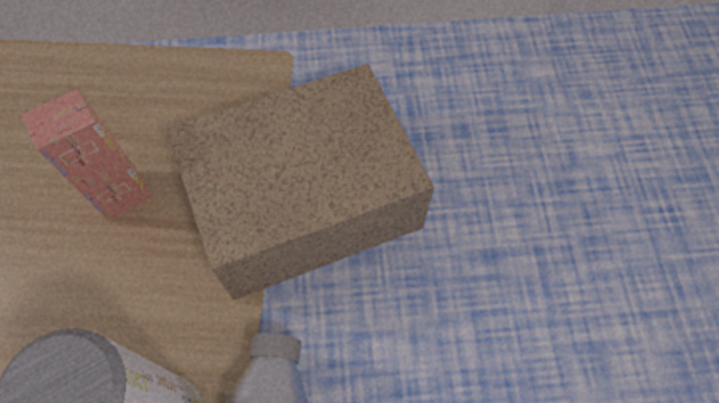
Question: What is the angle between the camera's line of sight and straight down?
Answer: About 27°.

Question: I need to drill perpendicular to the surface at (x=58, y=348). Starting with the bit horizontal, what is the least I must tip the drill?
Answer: About 90°.

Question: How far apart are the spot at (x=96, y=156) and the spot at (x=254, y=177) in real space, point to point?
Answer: About 0.099 m.

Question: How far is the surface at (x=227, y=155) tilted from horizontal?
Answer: About 0°.

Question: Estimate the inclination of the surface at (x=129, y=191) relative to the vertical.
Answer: About 0°.

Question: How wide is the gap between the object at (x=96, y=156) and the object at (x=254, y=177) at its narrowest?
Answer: About 0.032 m.

